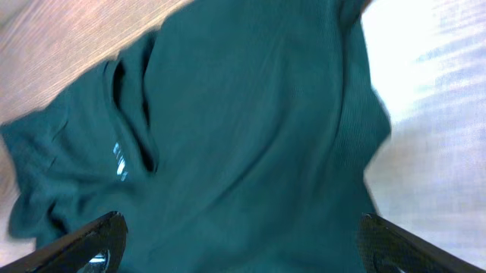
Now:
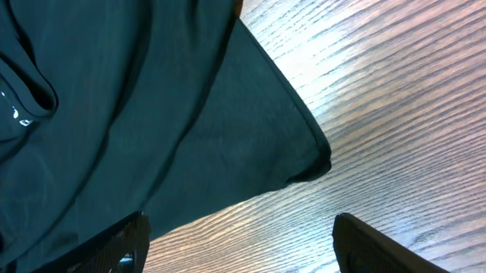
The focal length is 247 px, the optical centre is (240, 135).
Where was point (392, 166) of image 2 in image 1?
out of view
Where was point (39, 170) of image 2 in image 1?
[123, 210]
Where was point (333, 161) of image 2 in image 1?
out of view
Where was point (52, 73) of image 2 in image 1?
[159, 138]
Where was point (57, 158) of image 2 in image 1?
[143, 208]
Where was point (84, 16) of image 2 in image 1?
[206, 104]
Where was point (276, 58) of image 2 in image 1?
hidden
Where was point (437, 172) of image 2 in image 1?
out of view
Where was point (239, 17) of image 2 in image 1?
[361, 171]
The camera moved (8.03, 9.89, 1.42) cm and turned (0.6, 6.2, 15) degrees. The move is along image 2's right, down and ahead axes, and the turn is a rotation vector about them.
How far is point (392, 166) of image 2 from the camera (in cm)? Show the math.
Same point in image 1: out of view, so can't triangulate
Depth ~ 17.4 cm
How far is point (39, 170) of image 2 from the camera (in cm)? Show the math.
Same point in image 1: (123, 210)
Lens distortion: small
Corrected for the turn = (123, 210) rotated by (-0.6, -6.2, -15) degrees = (114, 250)
Parallax in y = 250 - 170 = 80 px
Pixels from centre = 250 - 135 = 115 px
Depth = (focal length * move down - pixels from centre * move ahead) / parallax = (247 * 9.89 - 115 * 1.42) / 80 = (2442.83 - 163.3) / 80 = 2279.53 / 80 = 28.5 cm
